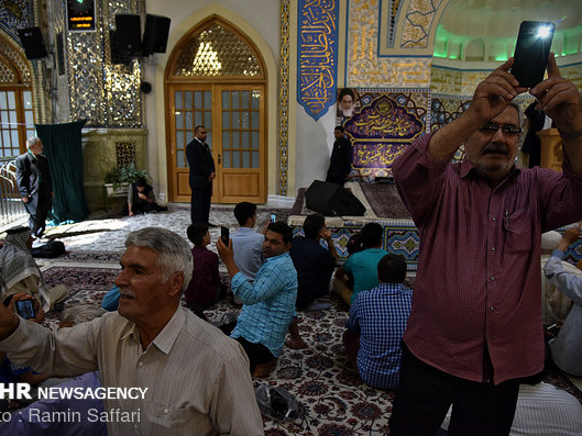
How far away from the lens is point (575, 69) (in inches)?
315

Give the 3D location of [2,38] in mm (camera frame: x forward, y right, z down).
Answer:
(8826, -5468, -3402)

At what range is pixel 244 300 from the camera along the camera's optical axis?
2382 mm

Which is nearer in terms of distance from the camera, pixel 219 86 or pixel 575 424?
pixel 575 424

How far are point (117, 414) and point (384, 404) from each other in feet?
5.27

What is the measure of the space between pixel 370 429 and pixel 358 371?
51 cm

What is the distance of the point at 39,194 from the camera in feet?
18.7

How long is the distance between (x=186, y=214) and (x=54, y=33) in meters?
3.86

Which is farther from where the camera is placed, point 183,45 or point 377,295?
point 183,45

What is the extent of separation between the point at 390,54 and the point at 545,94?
6592 millimetres

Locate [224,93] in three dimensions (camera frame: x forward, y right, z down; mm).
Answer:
(8039, -1132, -2130)

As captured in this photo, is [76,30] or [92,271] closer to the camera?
[92,271]

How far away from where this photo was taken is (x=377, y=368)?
252cm

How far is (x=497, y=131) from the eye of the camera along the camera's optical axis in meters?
1.29

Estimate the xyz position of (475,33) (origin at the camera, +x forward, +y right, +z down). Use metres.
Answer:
(9.28, 3.62, -3.62)

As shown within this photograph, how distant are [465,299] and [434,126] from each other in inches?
325

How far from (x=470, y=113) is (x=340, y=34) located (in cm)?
665

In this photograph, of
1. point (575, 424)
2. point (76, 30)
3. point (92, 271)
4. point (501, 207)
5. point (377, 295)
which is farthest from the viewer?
point (76, 30)

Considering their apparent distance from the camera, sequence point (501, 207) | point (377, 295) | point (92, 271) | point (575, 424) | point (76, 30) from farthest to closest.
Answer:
point (76, 30)
point (92, 271)
point (377, 295)
point (575, 424)
point (501, 207)

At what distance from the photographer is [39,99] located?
29.2ft

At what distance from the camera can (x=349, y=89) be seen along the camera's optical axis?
7.32 m

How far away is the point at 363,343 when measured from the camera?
8.32 ft

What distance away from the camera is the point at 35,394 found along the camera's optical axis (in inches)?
83.2
